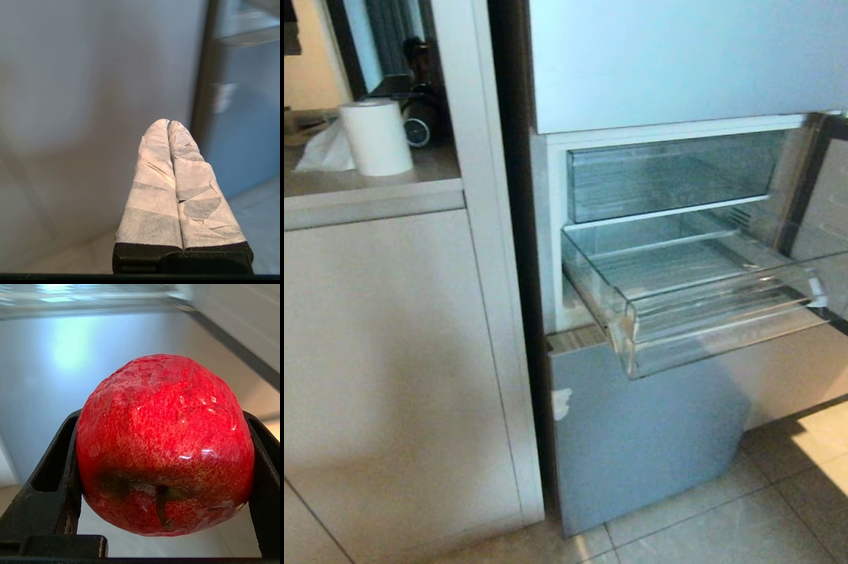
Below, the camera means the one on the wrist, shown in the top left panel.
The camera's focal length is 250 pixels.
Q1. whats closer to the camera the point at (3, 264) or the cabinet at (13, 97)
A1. the cabinet at (13, 97)

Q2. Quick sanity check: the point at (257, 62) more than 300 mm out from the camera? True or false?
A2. true

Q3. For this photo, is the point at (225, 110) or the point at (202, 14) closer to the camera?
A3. the point at (202, 14)

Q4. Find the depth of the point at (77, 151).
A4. approx. 728 mm

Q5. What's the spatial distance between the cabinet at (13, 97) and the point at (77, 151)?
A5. approx. 233 mm

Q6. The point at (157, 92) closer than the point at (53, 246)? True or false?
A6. true

